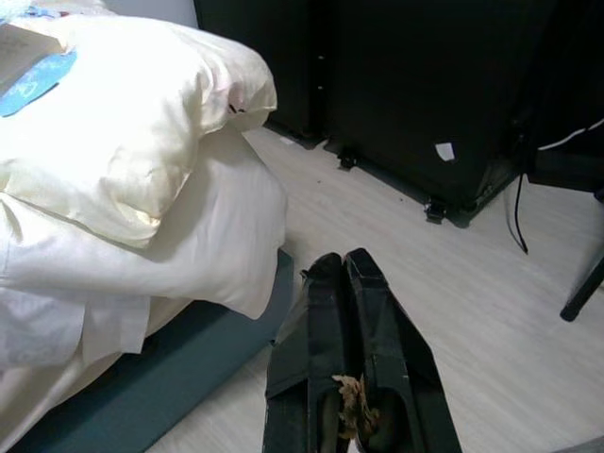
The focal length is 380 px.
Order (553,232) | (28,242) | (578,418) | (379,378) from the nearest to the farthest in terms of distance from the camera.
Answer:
(379,378), (28,242), (578,418), (553,232)

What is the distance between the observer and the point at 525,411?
632mm

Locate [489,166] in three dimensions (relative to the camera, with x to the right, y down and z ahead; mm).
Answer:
(392, -116, 795)

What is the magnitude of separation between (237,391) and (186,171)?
49.7 centimetres

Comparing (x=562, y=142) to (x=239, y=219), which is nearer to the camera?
(x=239, y=219)

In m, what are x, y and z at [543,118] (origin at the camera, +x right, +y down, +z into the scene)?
(0.549, -0.235, 0.864)

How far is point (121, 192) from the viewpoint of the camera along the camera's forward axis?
26.7 cm

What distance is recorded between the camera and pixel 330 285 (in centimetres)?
8.3

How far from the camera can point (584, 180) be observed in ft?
3.268

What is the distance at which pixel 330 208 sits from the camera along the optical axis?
1.000m

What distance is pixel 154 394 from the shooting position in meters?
0.494

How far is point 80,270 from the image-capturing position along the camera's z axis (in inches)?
10.79

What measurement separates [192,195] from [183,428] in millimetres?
483

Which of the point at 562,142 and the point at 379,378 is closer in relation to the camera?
the point at 379,378

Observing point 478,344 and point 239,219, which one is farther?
point 478,344

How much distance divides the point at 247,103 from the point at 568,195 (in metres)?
0.980

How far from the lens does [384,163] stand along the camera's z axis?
99.8 cm

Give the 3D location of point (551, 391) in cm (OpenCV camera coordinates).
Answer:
(43.0, 28.9, 65.5)

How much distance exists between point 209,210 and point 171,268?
0.059 m

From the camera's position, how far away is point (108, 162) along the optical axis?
0.264 meters

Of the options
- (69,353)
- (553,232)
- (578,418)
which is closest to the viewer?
(69,353)

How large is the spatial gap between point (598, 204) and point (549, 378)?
54.4cm

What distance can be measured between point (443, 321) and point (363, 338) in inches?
30.04
